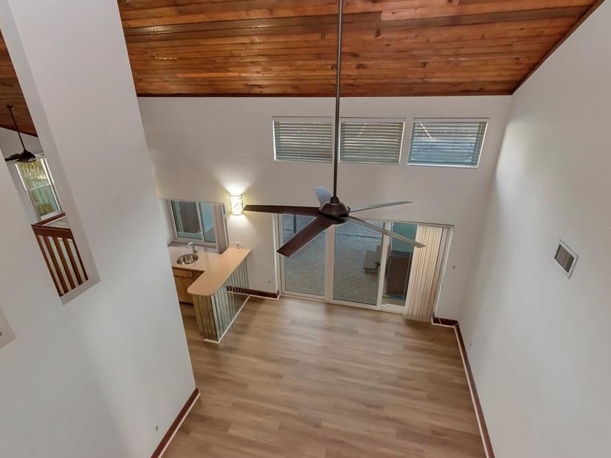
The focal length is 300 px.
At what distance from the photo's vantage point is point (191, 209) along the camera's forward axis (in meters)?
5.87

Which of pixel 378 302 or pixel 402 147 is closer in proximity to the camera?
pixel 402 147

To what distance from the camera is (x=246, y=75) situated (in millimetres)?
3659

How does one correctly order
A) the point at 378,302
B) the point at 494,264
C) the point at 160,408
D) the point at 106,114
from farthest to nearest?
the point at 378,302 → the point at 494,264 → the point at 160,408 → the point at 106,114

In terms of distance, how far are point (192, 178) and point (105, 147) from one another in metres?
2.85

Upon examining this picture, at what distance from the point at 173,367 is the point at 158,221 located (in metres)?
1.66

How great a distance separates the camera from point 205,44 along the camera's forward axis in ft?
10.2

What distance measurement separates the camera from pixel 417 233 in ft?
15.5

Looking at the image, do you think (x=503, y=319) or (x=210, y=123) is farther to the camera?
(x=210, y=123)

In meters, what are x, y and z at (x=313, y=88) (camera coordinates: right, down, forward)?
(0.10, -1.77, 3.85)

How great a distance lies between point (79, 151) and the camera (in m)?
1.89

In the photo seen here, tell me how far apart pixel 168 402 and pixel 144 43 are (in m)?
3.87

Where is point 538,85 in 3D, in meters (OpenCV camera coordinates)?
(2.22, -1.37, 2.98)

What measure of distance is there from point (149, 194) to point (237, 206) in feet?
7.56

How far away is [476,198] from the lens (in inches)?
164

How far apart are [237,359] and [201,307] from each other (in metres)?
0.92

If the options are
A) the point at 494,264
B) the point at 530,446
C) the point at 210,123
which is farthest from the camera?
the point at 210,123

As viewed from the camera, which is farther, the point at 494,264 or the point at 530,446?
the point at 494,264

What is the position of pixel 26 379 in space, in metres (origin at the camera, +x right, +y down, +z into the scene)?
(-1.61, 0.86, 1.70)

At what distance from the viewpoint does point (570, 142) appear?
7.87ft

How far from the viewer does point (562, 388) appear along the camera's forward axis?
220 centimetres

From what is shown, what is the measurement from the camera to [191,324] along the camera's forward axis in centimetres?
501

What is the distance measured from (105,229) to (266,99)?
2.79 metres
